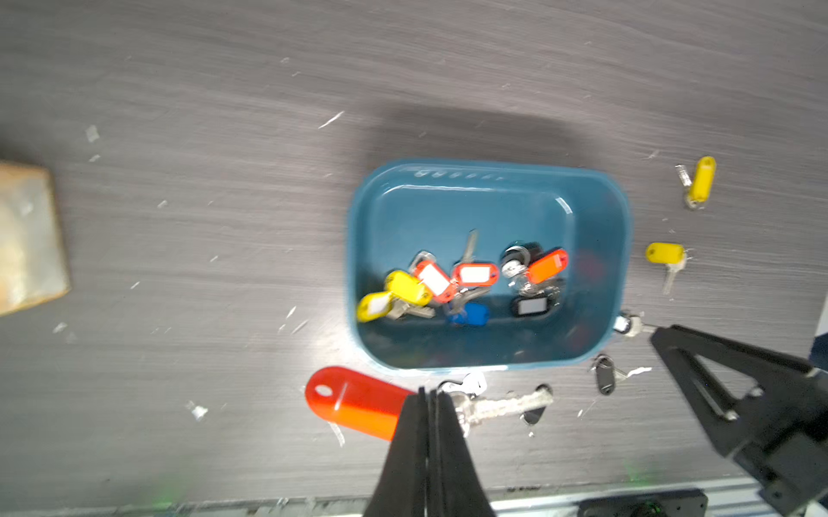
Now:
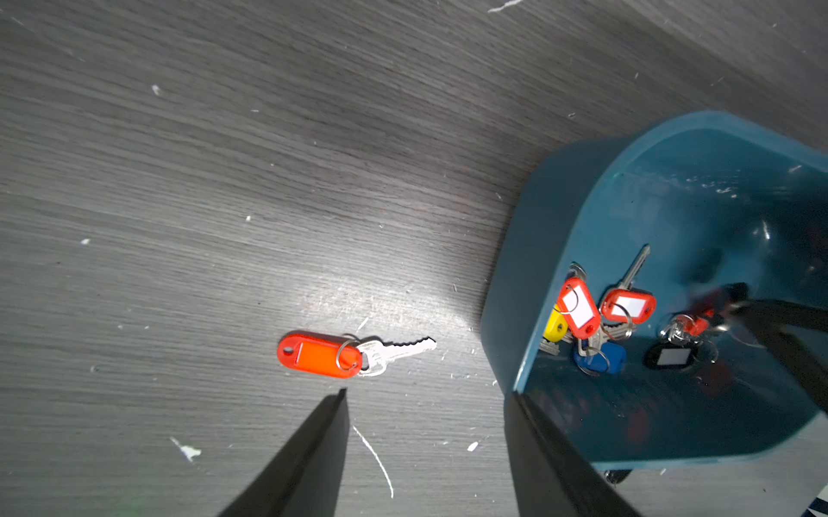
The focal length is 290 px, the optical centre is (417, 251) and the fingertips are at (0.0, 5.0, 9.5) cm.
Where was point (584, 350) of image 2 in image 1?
[450, 310]
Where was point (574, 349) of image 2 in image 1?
[443, 310]
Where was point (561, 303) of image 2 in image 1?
[419, 279]
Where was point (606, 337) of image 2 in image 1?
[466, 299]
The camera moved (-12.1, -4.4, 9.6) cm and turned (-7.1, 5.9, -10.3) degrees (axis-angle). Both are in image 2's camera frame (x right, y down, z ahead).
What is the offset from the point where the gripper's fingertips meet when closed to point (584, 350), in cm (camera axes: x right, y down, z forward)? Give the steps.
In image 1: (450, 310)
Lens distortion: small
Without the rotation = (450, 310) rotated by (7.1, -5.9, 10.3) degrees = (412, 275)
Shift in x = 412 - 584 = -172 px
Pixels from centre = 412 - 417 = -5 px
Depth = (focal length * move right - pixels from centre * move ahead) / shift = (290 * (-12.1) - (-5) * 9.6) / (-172) = (-3509 - (-48)) / (-172) = -3461 / (-172) = 20.1 cm
Right of the camera: about 11.6 cm
Down from the camera: about 6.4 cm
Offset = (right, down, depth) - fingertips = (11.6, 6.4, 20.1) - (0.0, 5.0, 9.5) = (11.6, 1.4, 10.6) cm
Between the fingers? no
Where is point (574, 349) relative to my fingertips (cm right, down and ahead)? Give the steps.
In image 1: (443, 310)
Lens distortion: small
Without the rotation = (443, 310) rotated by (7.1, -5.9, 10.3) degrees = (405, 274)
Shift in x = 405 - 574 = -169 px
Pixels from centre = 405 - 417 = -12 px
Depth = (focal length * move right - pixels from centre * move ahead) / shift = (290 * (-12.1) - (-12) * 9.6) / (-169) = (-3509 - (-115.2)) / (-169) = -3393.8 / (-169) = 20.1 cm
Right of the camera: about 10.9 cm
Down from the camera: about 6.3 cm
Offset = (right, down, depth) - fingertips = (10.9, 6.3, 20.1) - (0.0, 5.0, 9.5) = (10.9, 1.3, 10.6) cm
Between the fingers? no
